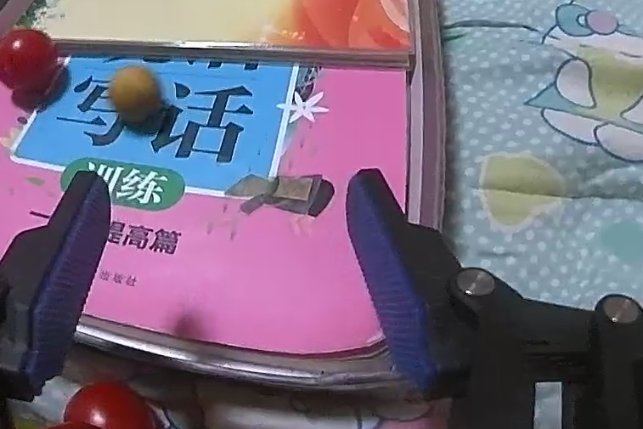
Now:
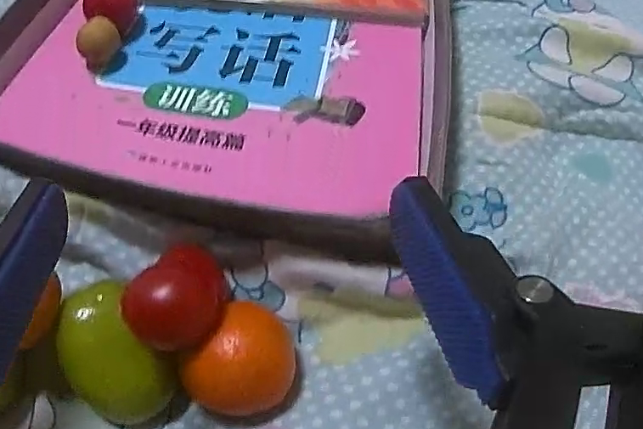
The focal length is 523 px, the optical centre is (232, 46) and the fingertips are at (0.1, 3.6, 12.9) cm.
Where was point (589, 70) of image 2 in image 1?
[617, 114]
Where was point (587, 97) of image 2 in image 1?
[618, 153]
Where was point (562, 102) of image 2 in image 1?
[587, 162]
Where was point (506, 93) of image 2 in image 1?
[517, 157]
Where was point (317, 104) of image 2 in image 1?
[272, 184]
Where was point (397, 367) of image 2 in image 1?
out of view
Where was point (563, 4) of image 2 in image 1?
[580, 25]
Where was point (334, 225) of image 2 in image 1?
[289, 365]
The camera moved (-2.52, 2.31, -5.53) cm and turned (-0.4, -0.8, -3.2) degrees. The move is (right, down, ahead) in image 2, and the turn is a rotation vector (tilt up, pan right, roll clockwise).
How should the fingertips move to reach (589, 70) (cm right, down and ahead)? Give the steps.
In image 1: (617, 114)
Lens distortion: too large to triangulate
Depth ≈ 22.4 cm
Right of the camera ≈ 18.5 cm
Down from the camera ≈ 1.3 cm
From the fingertips = (right, down, depth) - fingertips = (18.5, 1.3, 22.4) - (0.1, 3.6, 12.9) = (18.4, -2.3, 9.5) cm
Is that point where the fingertips would close? no
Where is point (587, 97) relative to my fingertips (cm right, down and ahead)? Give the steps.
In image 1: (618, 153)
Lens distortion: too large to triangulate
Depth ≈ 21.1 cm
Right of the camera ≈ 17.3 cm
Down from the camera ≈ 2.5 cm
From the fingertips = (right, down, depth) - fingertips = (17.3, 2.5, 21.1) - (0.1, 3.6, 12.9) = (17.2, -1.1, 8.2) cm
Is that point where the fingertips would close? no
